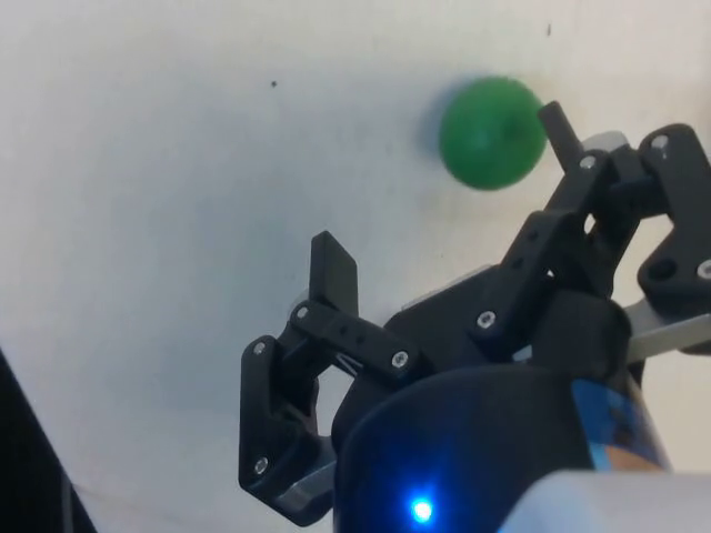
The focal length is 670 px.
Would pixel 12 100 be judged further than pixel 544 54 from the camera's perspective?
Yes

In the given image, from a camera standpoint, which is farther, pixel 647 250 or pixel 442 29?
pixel 647 250

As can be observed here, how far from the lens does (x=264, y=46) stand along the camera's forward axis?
280 millimetres

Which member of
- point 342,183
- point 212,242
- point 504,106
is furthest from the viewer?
point 212,242

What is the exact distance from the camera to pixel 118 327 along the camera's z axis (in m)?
0.391

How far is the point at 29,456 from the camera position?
1.576 feet

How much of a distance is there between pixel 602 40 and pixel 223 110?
0.160 m

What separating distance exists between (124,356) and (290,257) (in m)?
0.132

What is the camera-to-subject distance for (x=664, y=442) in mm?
427

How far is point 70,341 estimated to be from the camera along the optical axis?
1.314 feet

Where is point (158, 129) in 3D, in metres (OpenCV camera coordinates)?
(-0.090, -0.067, 0.307)

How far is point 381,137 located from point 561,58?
0.081 meters

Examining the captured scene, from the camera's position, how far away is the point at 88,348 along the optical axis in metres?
0.403

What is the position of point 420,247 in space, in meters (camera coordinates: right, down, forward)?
(0.032, -0.016, 0.341)

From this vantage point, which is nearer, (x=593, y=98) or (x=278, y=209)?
(x=593, y=98)

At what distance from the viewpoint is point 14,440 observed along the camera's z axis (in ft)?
1.543

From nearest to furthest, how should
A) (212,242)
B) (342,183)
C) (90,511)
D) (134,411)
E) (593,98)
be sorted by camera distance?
(593,98)
(342,183)
(212,242)
(134,411)
(90,511)

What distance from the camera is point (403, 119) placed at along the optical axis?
29.7 cm

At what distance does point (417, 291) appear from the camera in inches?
14.17

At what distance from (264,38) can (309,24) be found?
0.019m

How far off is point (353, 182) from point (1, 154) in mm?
166

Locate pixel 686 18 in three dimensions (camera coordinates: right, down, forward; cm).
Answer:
(12.7, -10.1, 26.3)

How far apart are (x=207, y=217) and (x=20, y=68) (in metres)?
0.102
